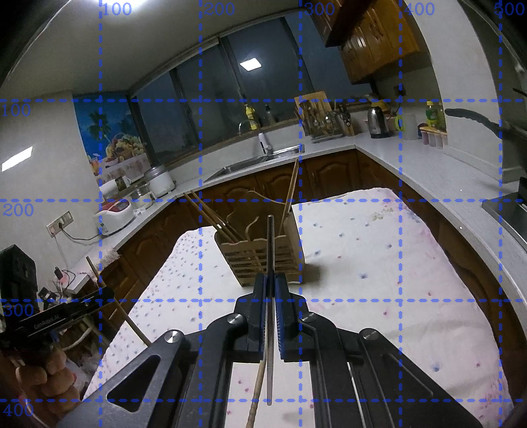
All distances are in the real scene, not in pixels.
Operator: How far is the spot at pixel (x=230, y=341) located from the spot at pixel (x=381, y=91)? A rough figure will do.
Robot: around 7 feet
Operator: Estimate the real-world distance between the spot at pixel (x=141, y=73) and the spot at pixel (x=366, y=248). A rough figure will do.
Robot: around 9 feet
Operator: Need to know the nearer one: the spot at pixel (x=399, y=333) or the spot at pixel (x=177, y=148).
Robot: the spot at pixel (x=399, y=333)
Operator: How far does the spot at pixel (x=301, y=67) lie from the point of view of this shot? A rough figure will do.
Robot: around 5 feet
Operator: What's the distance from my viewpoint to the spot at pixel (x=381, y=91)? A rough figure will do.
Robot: around 5 feet
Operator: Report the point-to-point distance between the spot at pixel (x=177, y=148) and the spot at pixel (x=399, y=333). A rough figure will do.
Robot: around 8 feet
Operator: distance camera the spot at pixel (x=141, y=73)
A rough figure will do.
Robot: around 5 feet
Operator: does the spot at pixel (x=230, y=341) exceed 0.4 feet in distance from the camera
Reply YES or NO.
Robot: NO
